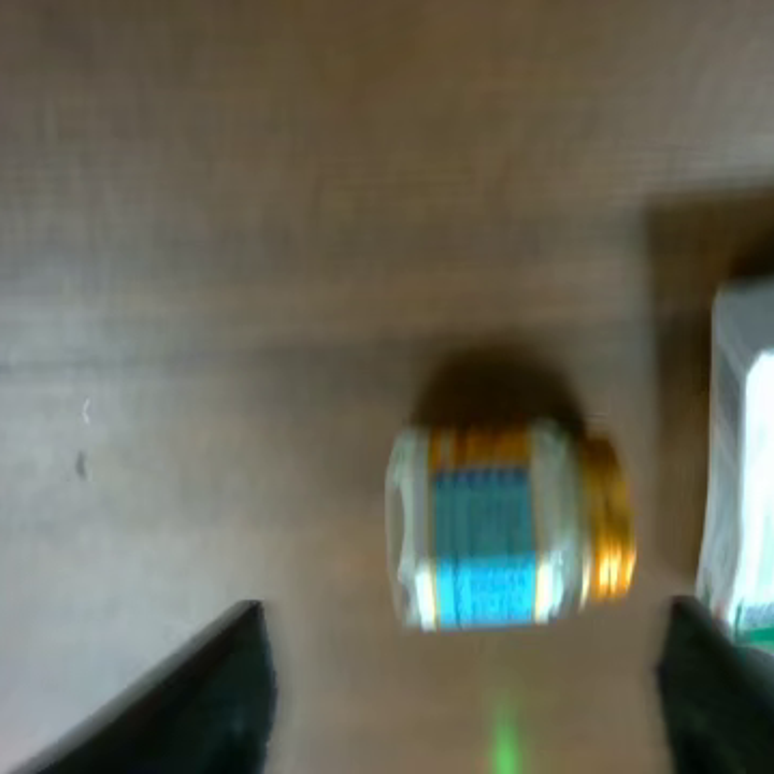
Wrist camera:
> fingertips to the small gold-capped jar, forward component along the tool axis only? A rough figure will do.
approx. 5 cm
